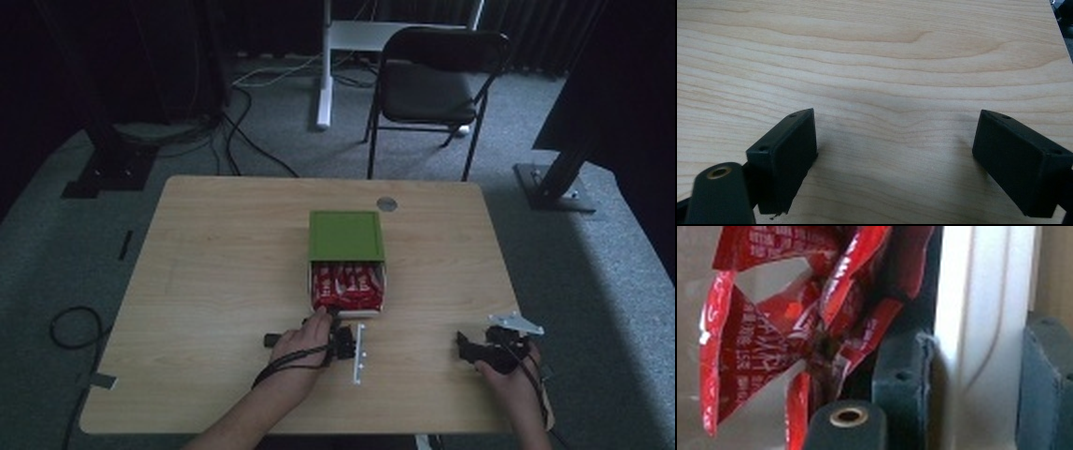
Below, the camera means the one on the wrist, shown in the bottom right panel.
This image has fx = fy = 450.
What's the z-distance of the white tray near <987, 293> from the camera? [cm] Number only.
7.5
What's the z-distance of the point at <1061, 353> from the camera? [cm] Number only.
7.3
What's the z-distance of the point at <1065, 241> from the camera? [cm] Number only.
13.5
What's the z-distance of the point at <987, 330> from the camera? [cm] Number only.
7.6
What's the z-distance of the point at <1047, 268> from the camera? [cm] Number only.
14.2
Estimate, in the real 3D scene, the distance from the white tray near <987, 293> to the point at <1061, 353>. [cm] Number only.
1.6
